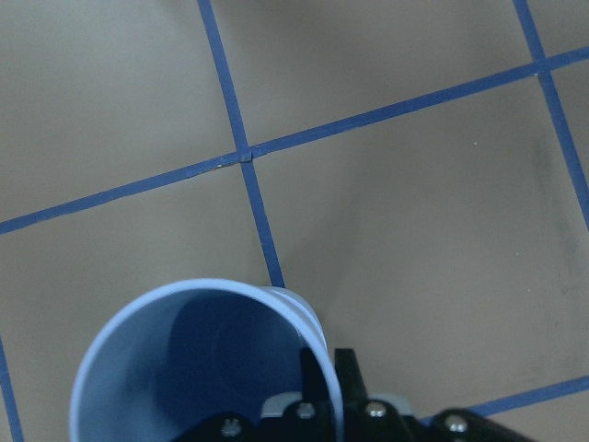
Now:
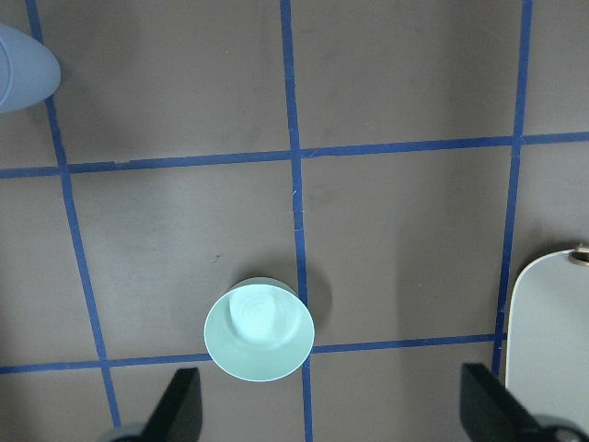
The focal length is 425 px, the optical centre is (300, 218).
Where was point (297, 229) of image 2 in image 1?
out of view
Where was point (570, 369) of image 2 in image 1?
out of view
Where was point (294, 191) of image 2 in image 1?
out of view
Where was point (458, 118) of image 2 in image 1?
out of view
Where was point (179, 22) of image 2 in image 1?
[451, 231]
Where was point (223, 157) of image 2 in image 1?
[540, 393]
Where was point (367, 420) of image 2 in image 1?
out of view
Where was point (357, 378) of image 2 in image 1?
out of view
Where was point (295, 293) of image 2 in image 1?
out of view
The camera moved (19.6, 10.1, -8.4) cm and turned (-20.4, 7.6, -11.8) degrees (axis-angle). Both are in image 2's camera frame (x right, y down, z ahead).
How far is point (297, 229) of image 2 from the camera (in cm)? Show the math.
Same point in image 1: out of view, so can't triangulate
Depth ≈ 47.2 cm
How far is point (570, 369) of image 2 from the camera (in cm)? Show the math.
Same point in image 1: out of view, so can't triangulate
Depth ≈ 52.8 cm
